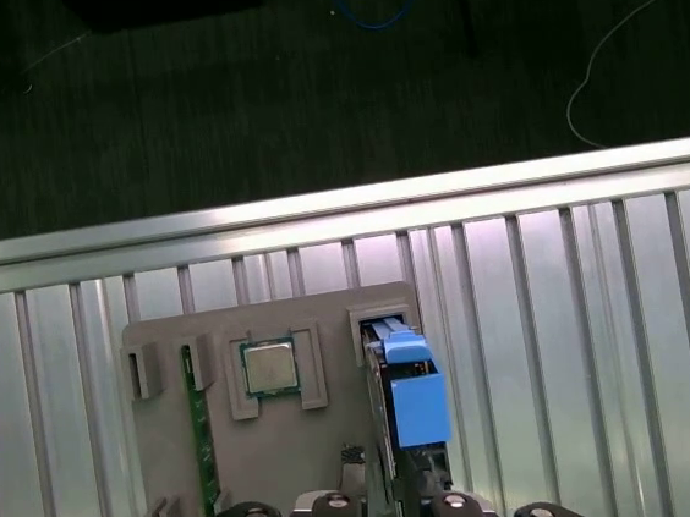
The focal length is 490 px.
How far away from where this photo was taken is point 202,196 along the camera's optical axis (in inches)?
45.88

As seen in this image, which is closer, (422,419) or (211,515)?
(422,419)

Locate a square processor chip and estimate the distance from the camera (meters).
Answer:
(268, 366), 0.323 meters

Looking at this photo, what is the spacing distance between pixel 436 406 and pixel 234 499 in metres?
0.21

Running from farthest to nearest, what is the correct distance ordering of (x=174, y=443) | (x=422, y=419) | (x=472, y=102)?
(x=472, y=102), (x=174, y=443), (x=422, y=419)

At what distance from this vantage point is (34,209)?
46.35 inches

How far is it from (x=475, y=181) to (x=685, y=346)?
0.633 feet

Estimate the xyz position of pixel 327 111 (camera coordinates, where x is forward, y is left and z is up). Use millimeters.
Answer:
(1171, 43, 354)

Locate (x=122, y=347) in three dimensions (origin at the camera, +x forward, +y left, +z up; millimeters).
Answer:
(313, 143, -57)

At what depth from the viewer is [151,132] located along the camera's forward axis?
117.4 centimetres

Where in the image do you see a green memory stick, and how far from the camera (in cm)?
[201, 425], 31.7 cm

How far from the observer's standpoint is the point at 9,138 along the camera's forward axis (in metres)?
1.19

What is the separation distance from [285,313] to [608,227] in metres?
0.24

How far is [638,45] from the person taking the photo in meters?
1.18

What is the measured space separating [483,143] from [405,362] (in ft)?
3.52

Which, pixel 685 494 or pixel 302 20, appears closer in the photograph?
pixel 685 494

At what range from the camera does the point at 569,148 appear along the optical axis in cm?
116.5

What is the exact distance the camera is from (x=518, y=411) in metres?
0.34

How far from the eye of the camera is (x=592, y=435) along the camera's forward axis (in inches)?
13.30
